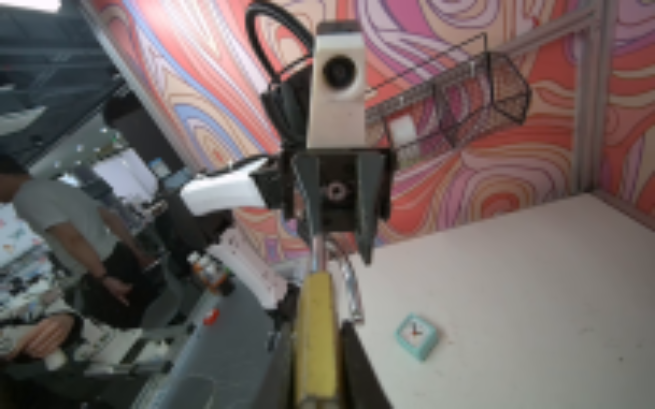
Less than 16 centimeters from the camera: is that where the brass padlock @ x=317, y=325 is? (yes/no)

Yes

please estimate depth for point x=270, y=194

30.9 centimeters

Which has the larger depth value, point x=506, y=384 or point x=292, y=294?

Point x=292, y=294

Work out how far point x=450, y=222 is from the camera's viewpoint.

72.7 centimeters

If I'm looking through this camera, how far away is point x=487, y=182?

65.3 centimeters

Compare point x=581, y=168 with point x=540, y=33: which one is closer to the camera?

Point x=540, y=33

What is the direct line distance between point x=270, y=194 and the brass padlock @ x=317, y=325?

24.8 centimeters

